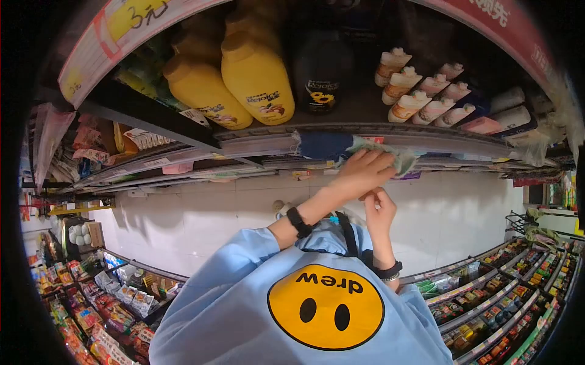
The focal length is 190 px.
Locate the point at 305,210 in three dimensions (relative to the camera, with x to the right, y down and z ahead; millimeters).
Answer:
(1, 43, 355)

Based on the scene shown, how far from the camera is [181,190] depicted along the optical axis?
54.44 inches

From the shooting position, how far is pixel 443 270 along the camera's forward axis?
49.74 inches

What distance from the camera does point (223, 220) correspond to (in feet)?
4.76

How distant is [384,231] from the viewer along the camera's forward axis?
0.35 metres

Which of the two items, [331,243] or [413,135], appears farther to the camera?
[331,243]

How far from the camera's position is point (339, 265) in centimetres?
32.1

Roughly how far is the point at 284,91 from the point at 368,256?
1.271ft

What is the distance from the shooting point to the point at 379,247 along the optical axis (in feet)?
1.14

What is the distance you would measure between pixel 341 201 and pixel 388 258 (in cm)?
16.3

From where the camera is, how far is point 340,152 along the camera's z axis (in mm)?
344

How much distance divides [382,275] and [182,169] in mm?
732

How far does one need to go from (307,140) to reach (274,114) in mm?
88

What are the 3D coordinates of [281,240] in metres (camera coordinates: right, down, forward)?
(-0.044, 0.097, 0.342)

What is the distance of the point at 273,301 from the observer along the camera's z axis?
0.706ft

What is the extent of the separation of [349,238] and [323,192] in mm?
198

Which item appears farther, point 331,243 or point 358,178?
point 331,243

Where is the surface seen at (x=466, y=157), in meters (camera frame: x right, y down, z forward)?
(0.635, -0.121, 0.529)

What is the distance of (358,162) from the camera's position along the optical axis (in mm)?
319

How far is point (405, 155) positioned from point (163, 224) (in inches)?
80.77
